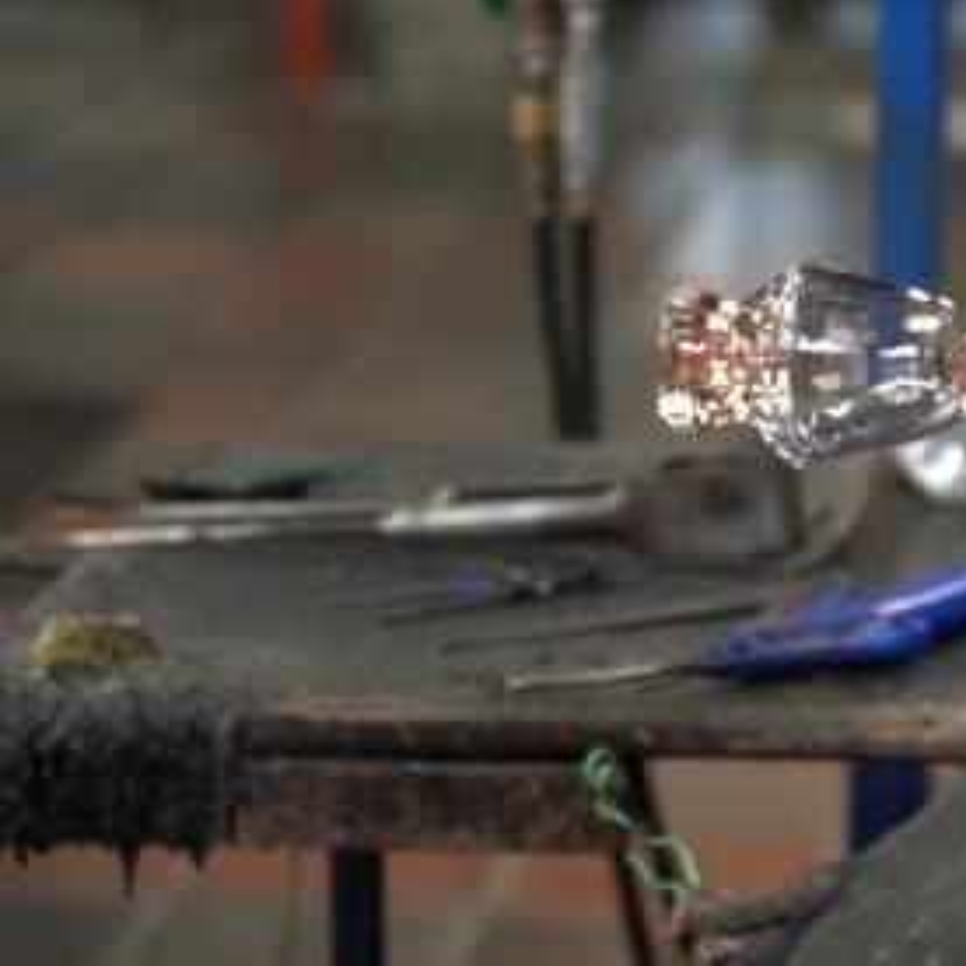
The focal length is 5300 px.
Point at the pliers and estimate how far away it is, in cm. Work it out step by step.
Location: (484, 593)
Opposite edges: (365, 603), (603, 575)
Apparent span = sqrt((603 - 365)^2 + (603 - 575)^2) = 240 px
True span: about 12.1 cm
Depth = focal length * true span / apparent span = 5300 * 12.1 / 240 = 267.2 cm
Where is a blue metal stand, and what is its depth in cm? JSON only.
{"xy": [904, 138], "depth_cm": 295.8}
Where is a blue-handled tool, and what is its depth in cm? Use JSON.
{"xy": [869, 617], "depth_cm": 258.2}
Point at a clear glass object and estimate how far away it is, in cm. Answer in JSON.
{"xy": [911, 379], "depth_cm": 211.1}
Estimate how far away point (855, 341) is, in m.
2.100
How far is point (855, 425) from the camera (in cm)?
210.6
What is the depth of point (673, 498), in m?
2.755
